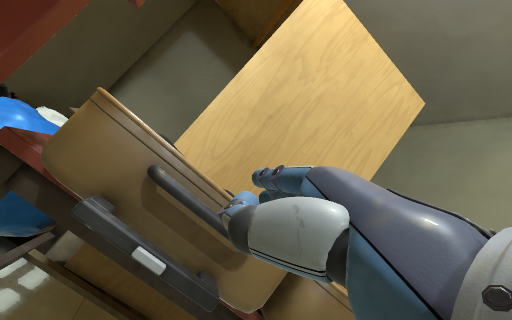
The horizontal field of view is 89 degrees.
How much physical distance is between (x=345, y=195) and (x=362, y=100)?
4.431 feet

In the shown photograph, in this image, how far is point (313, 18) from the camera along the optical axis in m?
1.209

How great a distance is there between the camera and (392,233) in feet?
0.210

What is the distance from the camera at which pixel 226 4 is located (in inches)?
101.92

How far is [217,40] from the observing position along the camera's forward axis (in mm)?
2694

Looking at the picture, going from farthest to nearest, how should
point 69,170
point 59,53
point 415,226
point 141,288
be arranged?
point 59,53, point 141,288, point 69,170, point 415,226

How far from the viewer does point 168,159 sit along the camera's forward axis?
1.000ft

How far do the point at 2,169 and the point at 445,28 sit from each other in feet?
8.973

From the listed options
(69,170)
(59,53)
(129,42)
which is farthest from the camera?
(129,42)

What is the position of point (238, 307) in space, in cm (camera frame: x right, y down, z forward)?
(-2.2, 18.5, 33.0)

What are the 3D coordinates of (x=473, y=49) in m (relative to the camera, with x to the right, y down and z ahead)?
(1.711, -0.869, 2.068)

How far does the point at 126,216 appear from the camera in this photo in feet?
0.967

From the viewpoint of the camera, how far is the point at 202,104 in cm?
267.6

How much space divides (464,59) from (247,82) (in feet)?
6.929

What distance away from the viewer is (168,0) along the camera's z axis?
2.086 m

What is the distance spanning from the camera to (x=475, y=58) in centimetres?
211.3

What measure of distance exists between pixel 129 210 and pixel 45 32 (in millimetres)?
277

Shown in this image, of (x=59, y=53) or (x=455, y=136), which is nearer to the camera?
(x=59, y=53)

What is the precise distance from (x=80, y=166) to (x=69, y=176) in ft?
0.051

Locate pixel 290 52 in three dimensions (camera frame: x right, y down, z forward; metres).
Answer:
(0.155, -0.484, 1.182)

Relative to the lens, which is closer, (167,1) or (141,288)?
(141,288)

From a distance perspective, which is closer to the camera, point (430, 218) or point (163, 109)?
point (430, 218)

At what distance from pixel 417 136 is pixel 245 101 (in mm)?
2744
